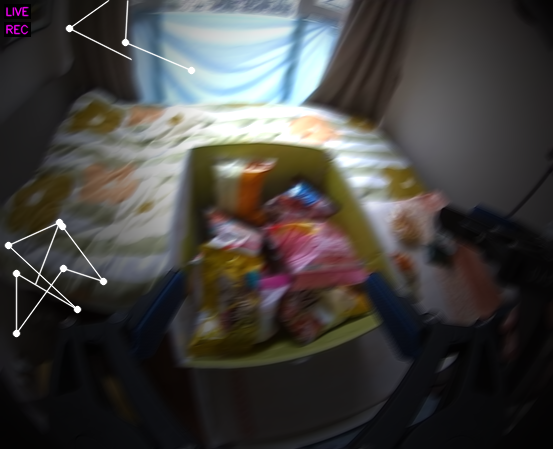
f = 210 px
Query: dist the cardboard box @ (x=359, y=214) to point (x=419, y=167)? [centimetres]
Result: 107.8 cm
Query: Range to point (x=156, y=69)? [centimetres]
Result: 99.4 cm
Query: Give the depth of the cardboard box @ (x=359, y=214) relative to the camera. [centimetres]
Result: 29.2 cm
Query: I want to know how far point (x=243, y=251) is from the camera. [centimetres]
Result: 26.2 cm
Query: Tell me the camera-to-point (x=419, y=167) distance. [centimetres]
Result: 104.6 cm
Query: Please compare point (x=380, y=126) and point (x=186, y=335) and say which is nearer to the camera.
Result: point (x=186, y=335)
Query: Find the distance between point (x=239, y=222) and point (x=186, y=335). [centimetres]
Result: 17.7 cm
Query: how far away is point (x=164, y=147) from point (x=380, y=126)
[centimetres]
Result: 138.8 cm
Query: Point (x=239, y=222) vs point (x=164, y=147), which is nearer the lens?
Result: point (x=239, y=222)
